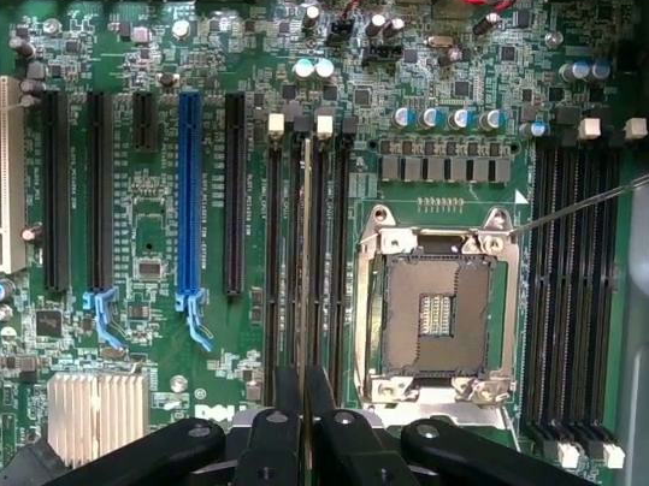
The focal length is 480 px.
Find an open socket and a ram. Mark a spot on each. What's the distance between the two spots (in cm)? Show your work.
Open socket: at (437, 312), depth ≈ 22.5 cm
Ram: at (305, 271), depth ≈ 22.2 cm
Gap across the image ≈ 6.7 cm
Depth gap = 22.5 − 22.2 = 0.3 cm
Distance = √(gap across the image² + depth gap²) = √(6.7² + 0.3²) = 6.7 cm
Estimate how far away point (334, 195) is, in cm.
21.9
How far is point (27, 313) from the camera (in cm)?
22.3
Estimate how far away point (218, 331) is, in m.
0.225
